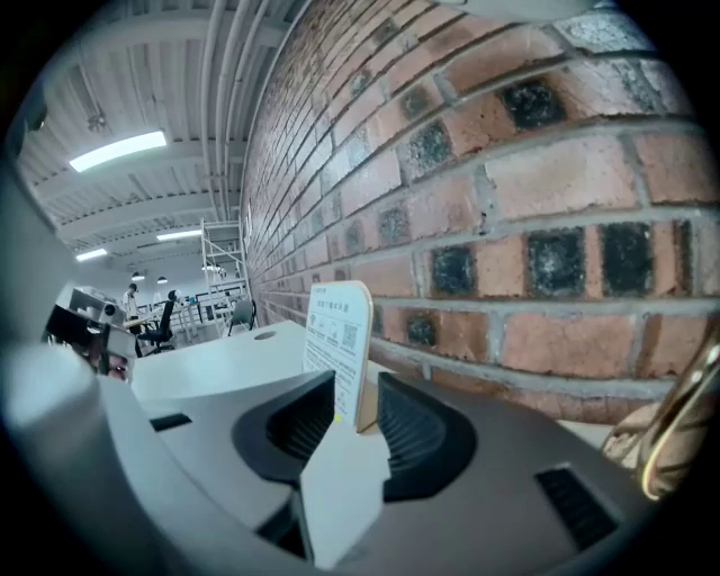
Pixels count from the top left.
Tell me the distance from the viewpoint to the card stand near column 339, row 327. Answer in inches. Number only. 5.8
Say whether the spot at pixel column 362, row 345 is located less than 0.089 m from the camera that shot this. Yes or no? no
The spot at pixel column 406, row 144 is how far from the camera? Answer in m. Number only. 0.145
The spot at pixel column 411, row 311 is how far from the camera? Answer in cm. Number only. 18.8
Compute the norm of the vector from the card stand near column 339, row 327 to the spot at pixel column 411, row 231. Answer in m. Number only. 0.121
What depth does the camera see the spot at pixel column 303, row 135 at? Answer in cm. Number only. 31.8
